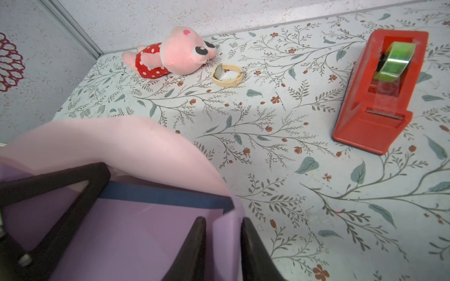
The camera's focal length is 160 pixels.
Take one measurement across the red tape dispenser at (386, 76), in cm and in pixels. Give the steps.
True span ≈ 15.7 cm
Opposite edges: (365, 149), (401, 30)
Apparent span = √((401 − 365)² + (149 − 30)²) = 124 px
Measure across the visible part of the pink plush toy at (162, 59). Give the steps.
True span ≈ 17.5 cm
Opposite edges: (136, 72), (203, 40)
Apparent span = √((203 − 136)² + (72 − 40)²) = 74 px
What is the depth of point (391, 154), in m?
0.207
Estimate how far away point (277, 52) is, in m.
0.353
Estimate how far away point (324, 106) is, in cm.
26.3
